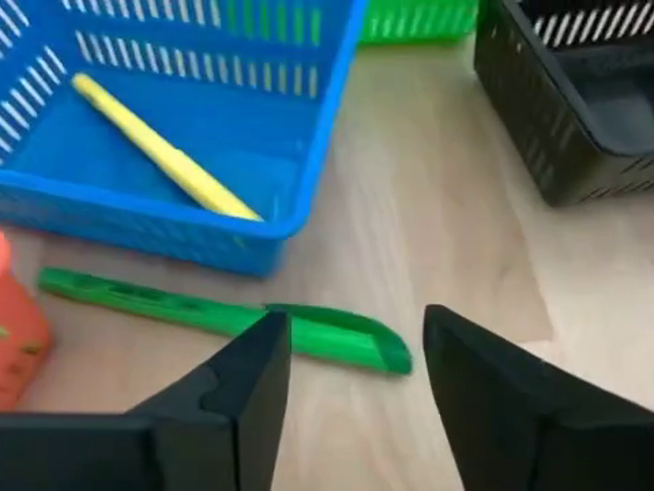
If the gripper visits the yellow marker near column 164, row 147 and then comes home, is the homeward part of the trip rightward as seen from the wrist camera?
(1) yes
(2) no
(1) yes
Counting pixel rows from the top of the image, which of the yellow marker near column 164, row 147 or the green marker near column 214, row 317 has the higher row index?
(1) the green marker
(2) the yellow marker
(1) the green marker
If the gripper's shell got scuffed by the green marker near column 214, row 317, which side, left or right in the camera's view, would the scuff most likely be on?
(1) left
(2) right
(1) left
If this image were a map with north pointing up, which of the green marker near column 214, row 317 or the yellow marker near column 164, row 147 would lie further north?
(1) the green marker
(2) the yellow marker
(2) the yellow marker
